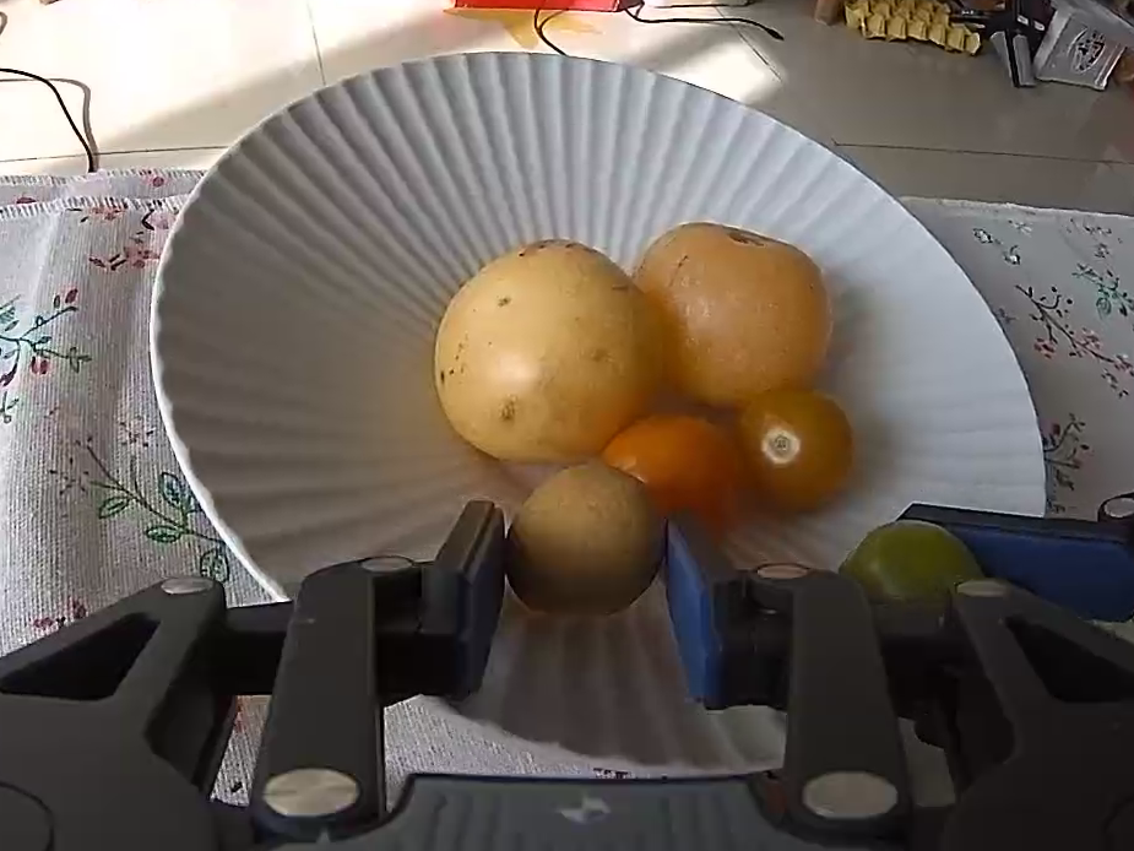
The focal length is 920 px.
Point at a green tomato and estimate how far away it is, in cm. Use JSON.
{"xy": [906, 559], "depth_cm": 14.4}
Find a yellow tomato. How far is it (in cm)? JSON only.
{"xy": [796, 449], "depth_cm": 19.0}
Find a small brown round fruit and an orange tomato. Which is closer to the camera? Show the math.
Small brown round fruit: pixel (587, 541), depth ≈ 13.8 cm
Orange tomato: pixel (673, 461), depth ≈ 17.9 cm
Comparison: 13.8 < 17.9
Answer: small brown round fruit
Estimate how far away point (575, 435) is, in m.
0.19
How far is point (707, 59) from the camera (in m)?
1.12
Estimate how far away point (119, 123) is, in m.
0.78
